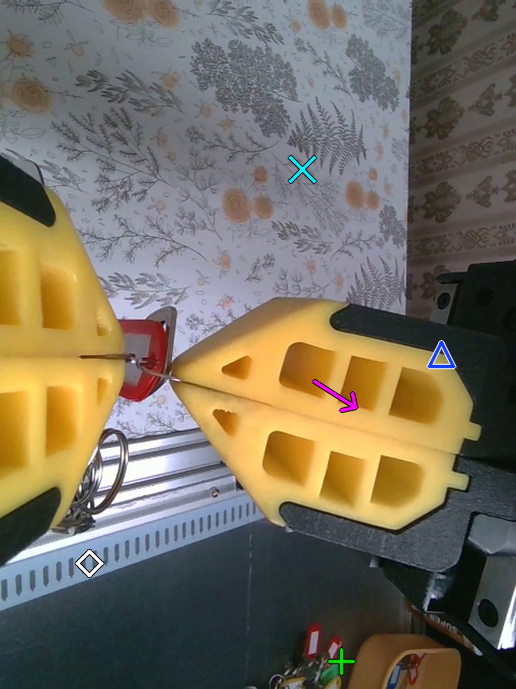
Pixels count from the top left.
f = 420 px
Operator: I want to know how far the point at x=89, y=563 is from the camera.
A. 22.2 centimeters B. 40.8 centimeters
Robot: B. 40.8 centimeters
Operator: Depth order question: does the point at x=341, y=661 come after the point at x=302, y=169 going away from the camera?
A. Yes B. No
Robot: A. Yes
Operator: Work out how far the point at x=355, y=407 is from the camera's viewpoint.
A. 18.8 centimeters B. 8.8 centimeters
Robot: B. 8.8 centimeters
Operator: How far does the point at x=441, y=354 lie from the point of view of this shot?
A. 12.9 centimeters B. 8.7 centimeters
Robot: B. 8.7 centimeters
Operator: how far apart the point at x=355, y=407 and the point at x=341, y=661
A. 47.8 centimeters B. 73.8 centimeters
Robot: B. 73.8 centimeters
